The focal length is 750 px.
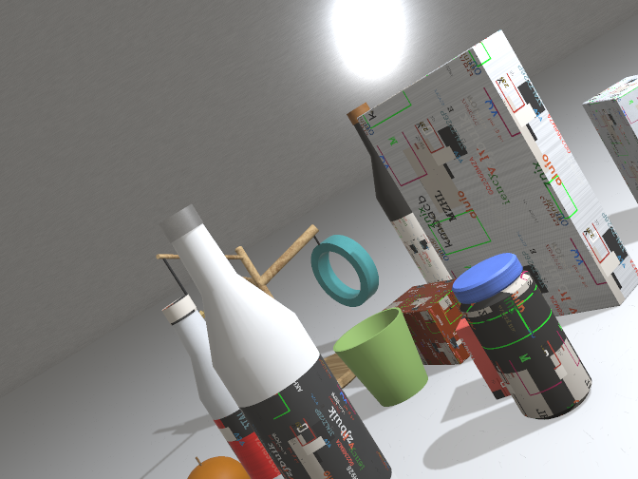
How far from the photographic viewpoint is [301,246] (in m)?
1.03

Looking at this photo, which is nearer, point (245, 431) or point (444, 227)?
point (245, 431)

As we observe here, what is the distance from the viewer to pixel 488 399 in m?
0.72

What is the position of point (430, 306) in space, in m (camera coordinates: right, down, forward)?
(0.123, 0.074, 0.833)

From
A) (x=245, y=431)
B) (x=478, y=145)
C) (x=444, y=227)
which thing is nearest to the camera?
(x=245, y=431)

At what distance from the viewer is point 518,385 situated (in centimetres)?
61.6

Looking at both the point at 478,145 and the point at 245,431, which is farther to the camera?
the point at 478,145

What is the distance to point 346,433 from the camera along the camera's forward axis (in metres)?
0.57

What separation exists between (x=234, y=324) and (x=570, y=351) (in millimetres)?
274

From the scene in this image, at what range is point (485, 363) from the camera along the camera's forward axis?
0.70 m

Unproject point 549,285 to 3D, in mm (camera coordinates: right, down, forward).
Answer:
(240, 48, 795)

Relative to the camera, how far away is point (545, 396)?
60.9 cm

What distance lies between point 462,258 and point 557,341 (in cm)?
26.1

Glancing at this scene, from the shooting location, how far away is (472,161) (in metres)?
0.78

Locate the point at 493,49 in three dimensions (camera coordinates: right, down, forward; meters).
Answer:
(0.167, -0.182, 0.730)

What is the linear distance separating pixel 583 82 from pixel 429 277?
1.74 meters

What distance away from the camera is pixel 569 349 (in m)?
0.62

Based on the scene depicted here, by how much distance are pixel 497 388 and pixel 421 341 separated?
0.584 feet

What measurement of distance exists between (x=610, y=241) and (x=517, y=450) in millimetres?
265

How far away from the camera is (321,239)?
8.337 ft

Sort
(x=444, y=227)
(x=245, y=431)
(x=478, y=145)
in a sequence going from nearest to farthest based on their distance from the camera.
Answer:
(x=245, y=431) < (x=478, y=145) < (x=444, y=227)

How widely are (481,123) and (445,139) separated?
5.1 centimetres
